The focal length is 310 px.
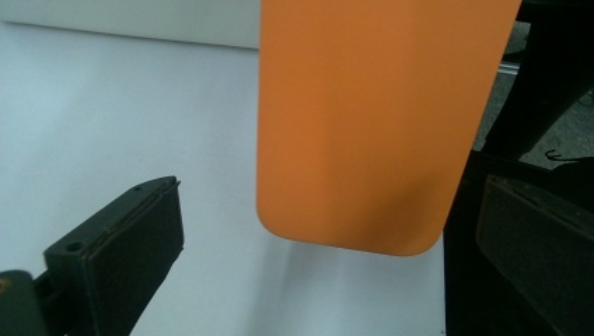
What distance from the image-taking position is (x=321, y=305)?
0.161m

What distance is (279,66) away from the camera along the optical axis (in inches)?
3.50

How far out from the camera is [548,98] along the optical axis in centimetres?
35.6

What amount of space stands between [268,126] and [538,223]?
74 mm

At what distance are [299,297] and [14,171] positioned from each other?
202mm

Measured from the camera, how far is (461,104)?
8.6 centimetres

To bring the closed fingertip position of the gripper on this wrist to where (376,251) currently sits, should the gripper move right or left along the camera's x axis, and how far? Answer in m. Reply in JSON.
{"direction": "right", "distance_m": 0.023}

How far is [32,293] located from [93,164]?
0.174m

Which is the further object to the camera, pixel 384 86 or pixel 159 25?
pixel 159 25

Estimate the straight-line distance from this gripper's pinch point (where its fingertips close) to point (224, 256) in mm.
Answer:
89

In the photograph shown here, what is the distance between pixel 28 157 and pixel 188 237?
13.0cm

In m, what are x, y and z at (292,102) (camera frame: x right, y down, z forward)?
(-0.002, -0.020, 0.093)

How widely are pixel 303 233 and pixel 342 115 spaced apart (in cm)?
5.5

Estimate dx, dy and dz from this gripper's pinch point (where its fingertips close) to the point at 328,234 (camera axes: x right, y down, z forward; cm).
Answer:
(0.3, 1.9, 0.9)

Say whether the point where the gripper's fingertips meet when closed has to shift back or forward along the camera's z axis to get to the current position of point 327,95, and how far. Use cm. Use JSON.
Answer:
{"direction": "back", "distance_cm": 2.3}

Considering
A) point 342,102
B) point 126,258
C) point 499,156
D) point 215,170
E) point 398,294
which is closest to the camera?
point 126,258

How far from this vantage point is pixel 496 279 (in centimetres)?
20.2

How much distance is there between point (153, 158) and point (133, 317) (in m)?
0.146

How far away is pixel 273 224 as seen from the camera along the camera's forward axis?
0.125 meters

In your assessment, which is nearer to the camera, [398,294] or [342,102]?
[342,102]

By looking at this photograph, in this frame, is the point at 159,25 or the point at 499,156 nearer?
the point at 159,25

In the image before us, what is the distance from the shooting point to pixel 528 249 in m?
0.068

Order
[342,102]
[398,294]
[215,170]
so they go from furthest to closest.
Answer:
[215,170] > [398,294] > [342,102]

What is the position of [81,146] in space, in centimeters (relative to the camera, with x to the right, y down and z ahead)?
(-14.8, -1.5, 20.8)

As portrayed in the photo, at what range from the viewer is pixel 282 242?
176 mm

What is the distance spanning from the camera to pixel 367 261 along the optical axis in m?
0.171

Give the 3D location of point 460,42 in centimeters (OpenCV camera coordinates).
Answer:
(4.3, -3.3, 8.0)
